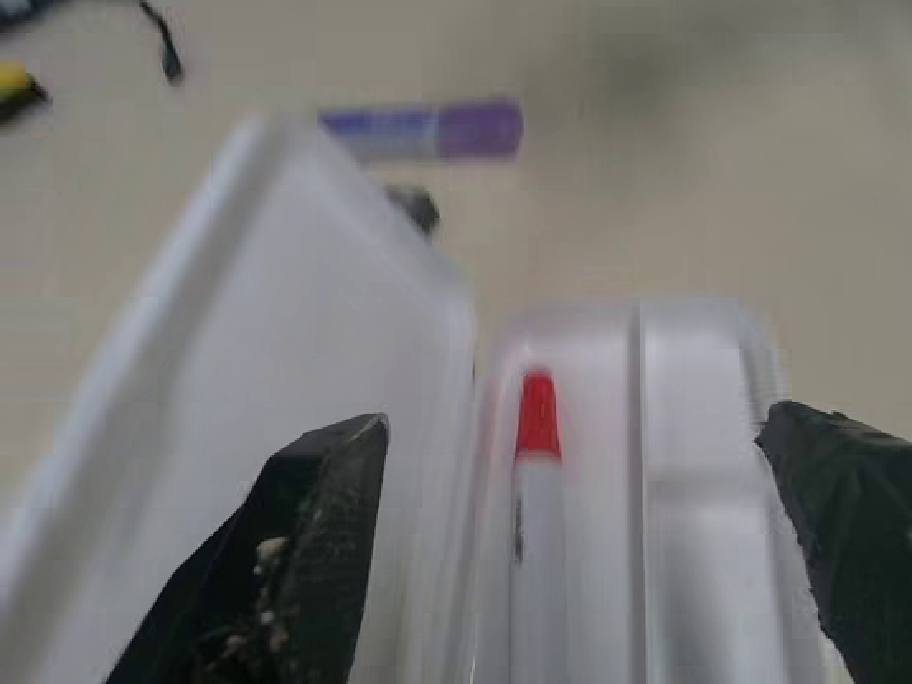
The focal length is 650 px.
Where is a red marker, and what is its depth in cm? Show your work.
Position in the image: (540, 638)
Endpoints: (512, 571), (564, 571)
Span in pixels = 564 - 512 = 52 px
Actual span ≈ 1.4 cm
Distance from the camera = focal length * actual span / span in pixels = 650 * 1.4 / 52 = 17.5 cm
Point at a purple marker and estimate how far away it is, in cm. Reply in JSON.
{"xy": [470, 129], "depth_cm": 29.2}
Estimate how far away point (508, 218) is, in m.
0.261
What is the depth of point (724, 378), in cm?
19.9
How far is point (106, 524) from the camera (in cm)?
10.2
